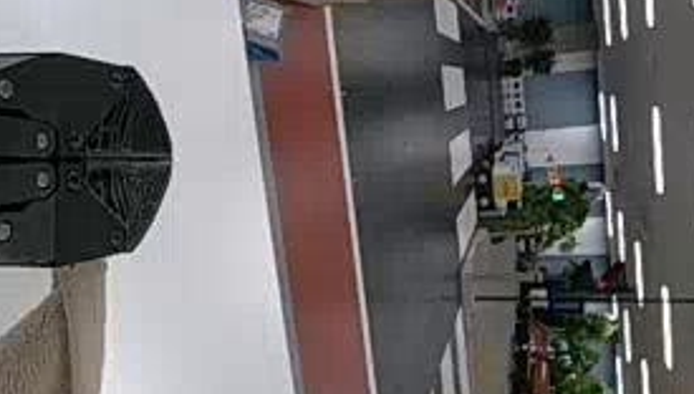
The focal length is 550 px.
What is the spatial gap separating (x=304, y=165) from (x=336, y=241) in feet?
1.827

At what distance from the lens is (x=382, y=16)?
162.70 inches

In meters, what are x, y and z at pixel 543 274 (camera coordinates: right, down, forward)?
(3.716, 1.442, 10.371)

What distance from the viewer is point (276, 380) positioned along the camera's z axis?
0.565 metres

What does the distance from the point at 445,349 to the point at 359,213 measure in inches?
107.18

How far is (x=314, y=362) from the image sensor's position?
2.650 metres

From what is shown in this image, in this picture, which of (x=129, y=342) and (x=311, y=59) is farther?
(x=311, y=59)

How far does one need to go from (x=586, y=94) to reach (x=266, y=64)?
1199.6cm

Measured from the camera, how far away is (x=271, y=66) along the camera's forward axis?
2.377 meters

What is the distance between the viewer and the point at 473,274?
22.981 feet

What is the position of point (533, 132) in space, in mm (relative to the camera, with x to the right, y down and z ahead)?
(4525, -1568, 13099)

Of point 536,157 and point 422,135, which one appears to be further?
point 536,157

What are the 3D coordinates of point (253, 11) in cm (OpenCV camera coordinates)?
(-35.0, -69.7, 201.1)

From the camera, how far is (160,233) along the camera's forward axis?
413mm

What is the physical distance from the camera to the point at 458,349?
620.8 cm

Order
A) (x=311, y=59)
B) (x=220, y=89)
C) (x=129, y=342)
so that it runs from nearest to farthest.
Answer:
(x=129, y=342)
(x=220, y=89)
(x=311, y=59)

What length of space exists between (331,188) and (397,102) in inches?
66.59

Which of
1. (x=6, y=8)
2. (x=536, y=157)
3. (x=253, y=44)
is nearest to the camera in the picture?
(x=6, y=8)

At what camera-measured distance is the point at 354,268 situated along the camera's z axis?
3.261 metres

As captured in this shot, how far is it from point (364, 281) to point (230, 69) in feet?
9.839

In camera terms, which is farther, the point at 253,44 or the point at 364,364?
the point at 364,364

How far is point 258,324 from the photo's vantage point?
0.539m

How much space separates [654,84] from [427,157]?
4.432m
